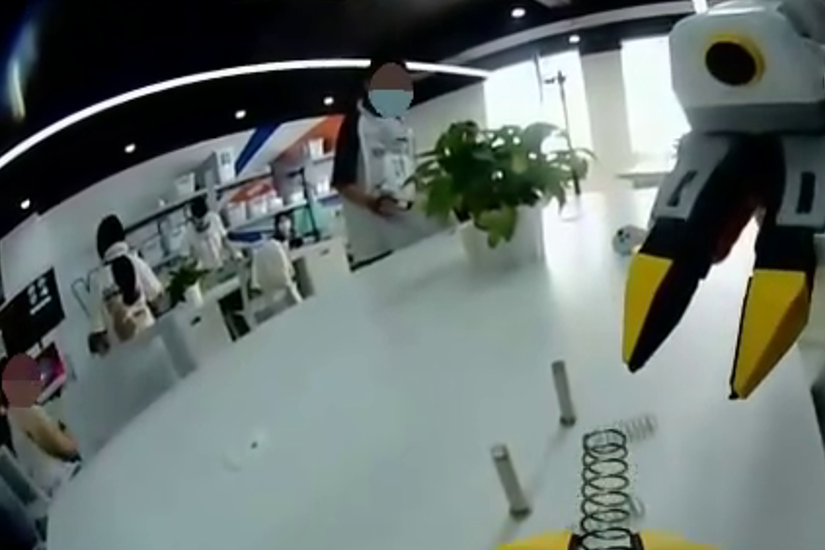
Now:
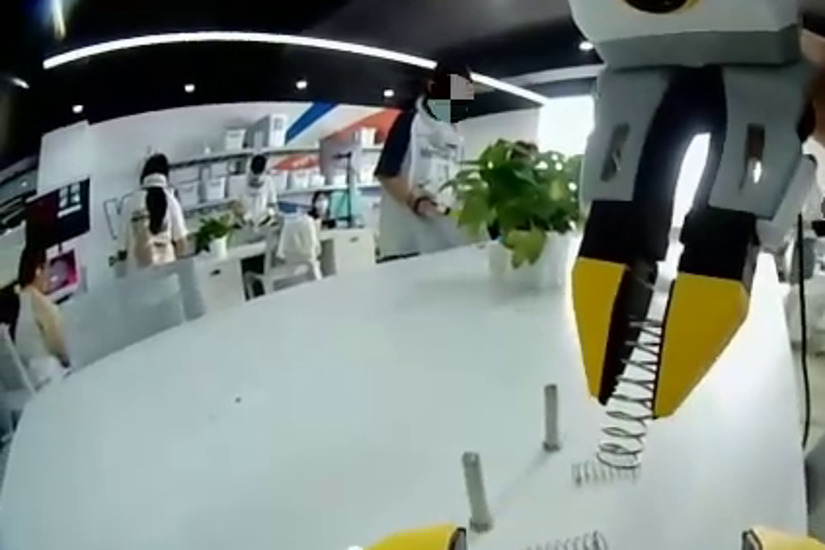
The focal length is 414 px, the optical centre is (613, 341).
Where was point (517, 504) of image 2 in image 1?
[549, 483]
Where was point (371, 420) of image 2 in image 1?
[388, 432]
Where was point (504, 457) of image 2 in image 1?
[524, 440]
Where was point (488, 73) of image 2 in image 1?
[424, 58]
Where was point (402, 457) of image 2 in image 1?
[427, 462]
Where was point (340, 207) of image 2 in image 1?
[304, 224]
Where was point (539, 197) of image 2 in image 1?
[502, 174]
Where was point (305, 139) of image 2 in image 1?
[255, 166]
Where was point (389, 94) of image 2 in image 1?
[329, 101]
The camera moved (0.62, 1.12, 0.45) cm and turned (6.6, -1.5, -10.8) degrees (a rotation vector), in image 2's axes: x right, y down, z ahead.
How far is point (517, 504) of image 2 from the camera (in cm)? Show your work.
In image 1: (549, 483)
Lens distortion: too large to triangulate
Estimated depth ≈ 27.4 cm
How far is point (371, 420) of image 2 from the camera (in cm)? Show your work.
In image 1: (388, 432)
Lens distortion: too large to triangulate
Estimated depth ≈ 35.5 cm
